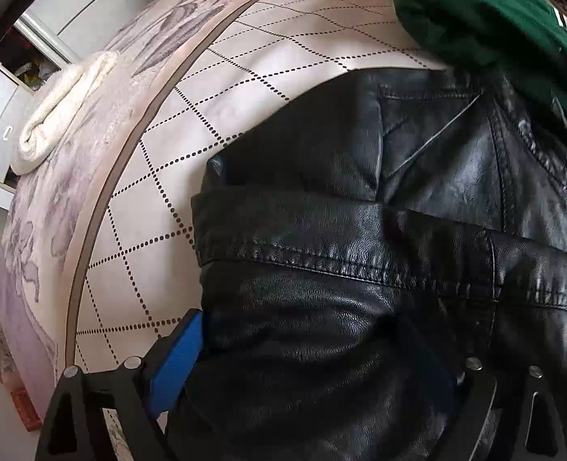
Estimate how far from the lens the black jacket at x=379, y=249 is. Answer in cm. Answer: 10.6 cm
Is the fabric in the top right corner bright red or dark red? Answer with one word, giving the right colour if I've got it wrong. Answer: Green
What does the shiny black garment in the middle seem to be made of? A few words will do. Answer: Leather or imitation leather
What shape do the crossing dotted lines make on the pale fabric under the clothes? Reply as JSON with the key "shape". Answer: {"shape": "diamond"}
